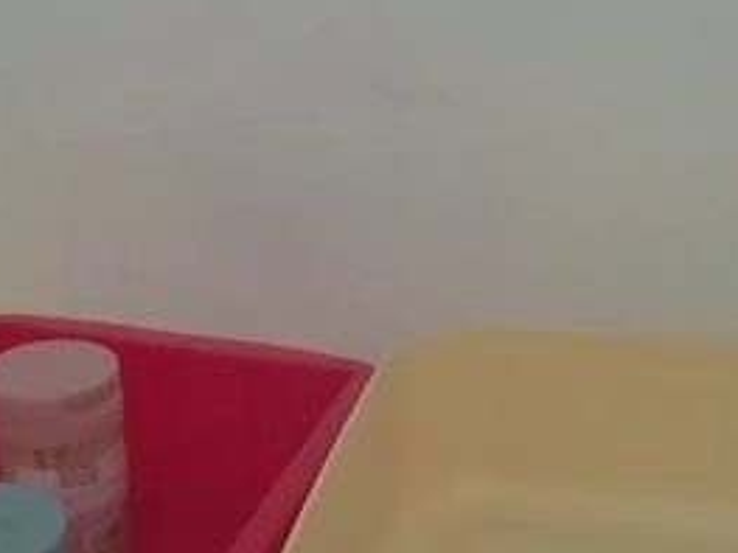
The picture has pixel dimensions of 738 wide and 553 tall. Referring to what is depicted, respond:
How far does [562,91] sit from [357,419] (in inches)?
6.92

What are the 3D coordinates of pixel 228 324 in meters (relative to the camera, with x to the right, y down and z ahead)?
(-0.070, 0.024, 0.546)

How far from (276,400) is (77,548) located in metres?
0.10

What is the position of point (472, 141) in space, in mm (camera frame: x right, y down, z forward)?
(44, -57, 484)

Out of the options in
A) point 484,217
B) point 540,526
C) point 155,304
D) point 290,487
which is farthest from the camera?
point 155,304

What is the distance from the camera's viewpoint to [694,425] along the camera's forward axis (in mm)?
450

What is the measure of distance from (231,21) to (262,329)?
0.481ft

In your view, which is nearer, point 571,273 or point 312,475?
point 312,475

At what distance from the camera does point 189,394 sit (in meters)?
0.45

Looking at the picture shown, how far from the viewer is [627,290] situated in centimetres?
48.6

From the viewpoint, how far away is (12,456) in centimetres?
38.0

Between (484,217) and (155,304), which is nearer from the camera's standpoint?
(484,217)

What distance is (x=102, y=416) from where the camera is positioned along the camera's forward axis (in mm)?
384

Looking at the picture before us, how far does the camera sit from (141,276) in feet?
1.81

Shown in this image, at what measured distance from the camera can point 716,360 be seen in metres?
0.44

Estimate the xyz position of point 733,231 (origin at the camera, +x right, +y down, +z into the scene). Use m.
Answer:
(0.151, -0.018, 0.469)

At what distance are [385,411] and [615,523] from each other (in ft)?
0.38

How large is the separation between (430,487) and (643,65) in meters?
0.19

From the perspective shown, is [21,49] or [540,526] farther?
[21,49]

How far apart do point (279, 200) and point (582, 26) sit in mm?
155

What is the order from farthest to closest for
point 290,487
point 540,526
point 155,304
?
point 155,304 > point 540,526 > point 290,487

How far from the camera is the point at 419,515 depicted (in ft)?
1.46

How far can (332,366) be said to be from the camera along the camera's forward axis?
0.43m
